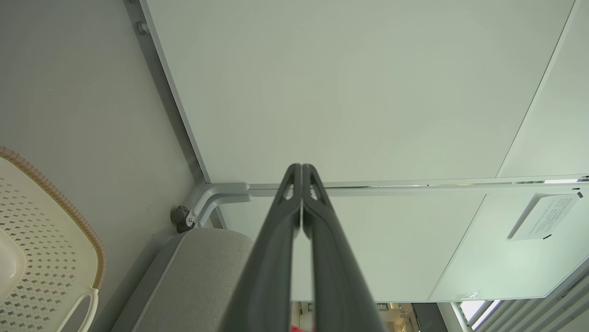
Query: Let me know the depth of point <241, 180>.
Result: ~94.3 cm
Query: Where along the depth axis is point <487, 274>, counting from the camera?
Result: ~131.5 cm
Query: How far are point <524, 90> and point <487, 274> from each other?
Result: ~121.6 cm
Query: Can you measure point <276, 34> to point <433, 134>?
Result: ~61.6 cm
